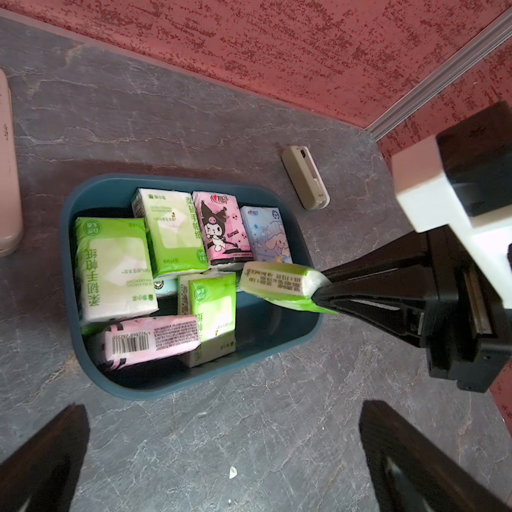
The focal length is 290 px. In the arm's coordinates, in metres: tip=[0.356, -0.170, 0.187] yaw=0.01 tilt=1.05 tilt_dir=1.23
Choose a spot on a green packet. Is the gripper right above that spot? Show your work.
Green packet: at (283, 283)
Where the gripper would land: (111, 416)
Error right in the image ≈ 0.087 m
Error up in the image ≈ 0.084 m
Image right, in the arm's axes = (cos(yaw), sin(yaw)) = (cos(0.01), sin(0.01)) = (1.000, 0.010)
Image up, in the arm's axes = (-sin(yaw), cos(yaw)) = (-0.010, 1.000)
Move = error right × image right + error up × image up = 0.087 × (1.000, 0.010) + 0.084 × (-0.010, 1.000) = (0.086, 0.085) m
Target = tip + move = (0.356, -0.170) + (0.086, 0.085) = (0.442, -0.085) m
Length of the move = √(0.086² + 0.085²) = 0.121 m
Lined up (within 0.02 m)? 0.121 ≥ 0.02, so no
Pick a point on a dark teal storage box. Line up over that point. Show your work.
Dark teal storage box: at (272, 327)
Where the gripper would land: (111, 416)
Error right in the image ≈ 0.159 m
Error up in the image ≈ 0.084 m
Image right, in the arm's axes = (cos(yaw), sin(yaw)) = (cos(0.01), sin(0.01)) = (1.000, 0.010)
Image up, in the arm's axes = (-sin(yaw), cos(yaw)) = (-0.010, 1.000)
Move = error right × image right + error up × image up = 0.159 × (1.000, 0.010) + 0.084 × (-0.010, 1.000) = (0.158, 0.086) m
Target = tip + move = (0.356, -0.170) + (0.158, 0.086) = (0.514, -0.084) m
Length of the move = √(0.158² + 0.086²) = 0.180 m
Lined up before the move (within 0.02 m)? 0.180 ≥ 0.02, so no
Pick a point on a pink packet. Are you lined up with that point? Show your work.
Pink packet: at (221, 226)
Where the gripper would land: (111, 416)
Error right in the image ≈ 0.063 m
Error up in the image ≈ 0.153 m
Image right, in the arm's axes = (cos(yaw), sin(yaw)) = (cos(0.01), sin(0.01)) = (1.000, 0.010)
Image up, in the arm's axes = (-sin(yaw), cos(yaw)) = (-0.010, 1.000)
Move = error right × image right + error up × image up = 0.063 × (1.000, 0.010) + 0.153 × (-0.010, 1.000) = (0.061, 0.154) m
Target = tip + move = (0.356, -0.170) + (0.061, 0.154) = (0.417, -0.016) m
Length of the move = √(0.061² + 0.154²) = 0.166 m
Lined up (within 0.02 m)? 0.166 ≥ 0.02, so no
